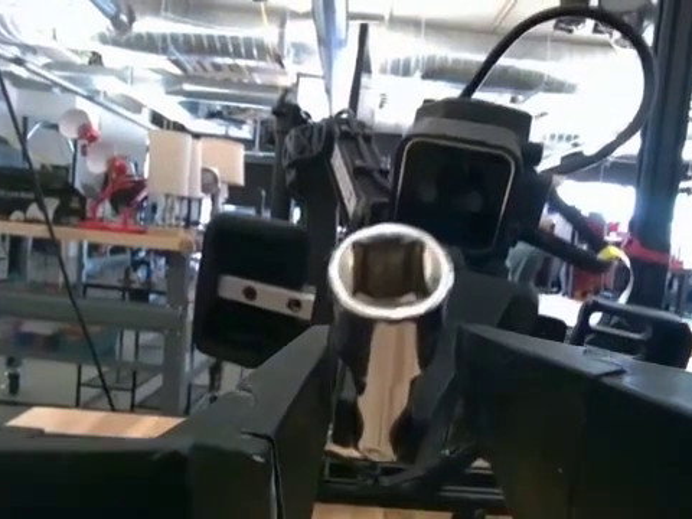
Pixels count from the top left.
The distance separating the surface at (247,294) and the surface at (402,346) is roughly 0.12 m.
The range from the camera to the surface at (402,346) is 0.09 m.
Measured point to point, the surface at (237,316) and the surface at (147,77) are 5.55 m apart.
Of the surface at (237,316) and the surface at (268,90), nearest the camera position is the surface at (237,316).
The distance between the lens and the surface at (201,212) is 2.21 m.
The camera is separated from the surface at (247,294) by 0.20 m.
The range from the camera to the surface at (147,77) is 4.98 m.
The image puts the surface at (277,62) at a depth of 4.69 m.
